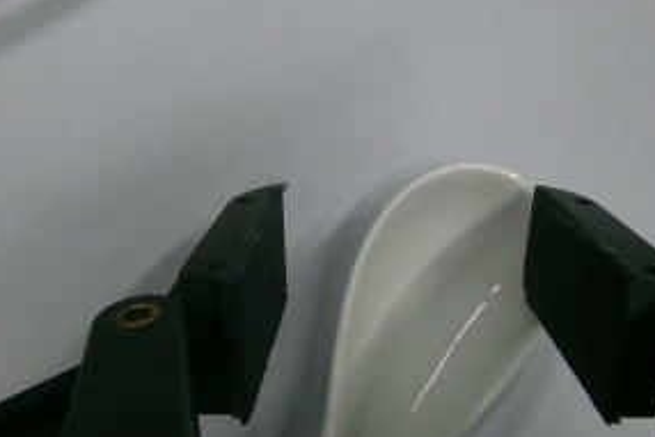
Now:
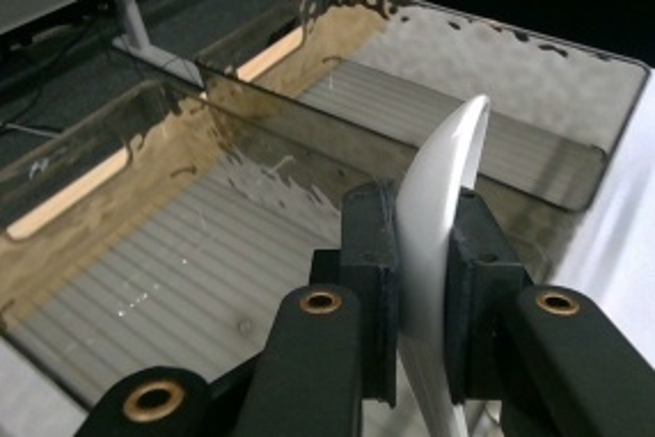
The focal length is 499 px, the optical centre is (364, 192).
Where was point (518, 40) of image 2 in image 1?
out of view
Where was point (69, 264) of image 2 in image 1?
out of view
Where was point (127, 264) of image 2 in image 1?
out of view
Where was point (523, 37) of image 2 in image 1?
out of view
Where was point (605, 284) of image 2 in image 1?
out of view
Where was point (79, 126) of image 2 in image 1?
out of view
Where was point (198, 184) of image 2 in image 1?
out of view
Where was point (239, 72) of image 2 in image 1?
out of view
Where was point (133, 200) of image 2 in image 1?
out of view
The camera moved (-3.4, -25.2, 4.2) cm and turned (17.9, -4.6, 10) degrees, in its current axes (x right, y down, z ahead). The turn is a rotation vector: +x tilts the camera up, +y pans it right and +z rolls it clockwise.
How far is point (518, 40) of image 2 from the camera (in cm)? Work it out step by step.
In image 1: out of view, so can't triangulate
Depth ≈ 35.4 cm
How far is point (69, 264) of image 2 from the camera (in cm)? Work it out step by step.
In image 1: out of view, so can't triangulate
Depth ≈ 30.3 cm
